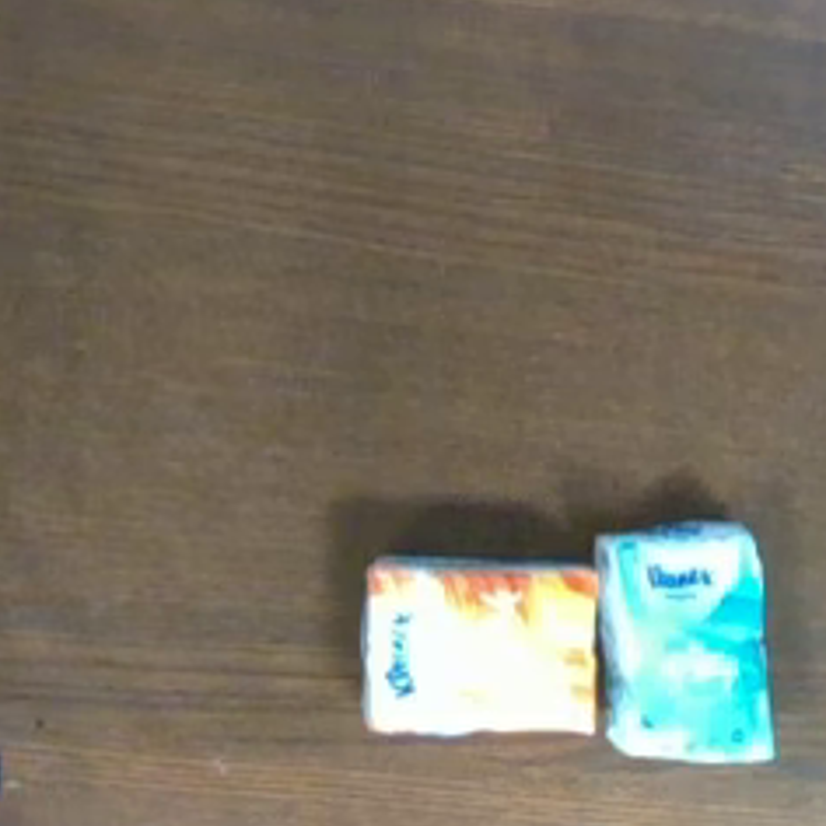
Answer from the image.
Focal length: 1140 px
1. Check whether the small teal packet seen at 680,642 measures more than 0.07 m from side to side.
No.
2. How far back from the lens is the small orange packet seen at 484,645 in m? Answer in a sentence.
Looking through the camera, the small orange packet seen at 484,645 is about 0.361 m away.
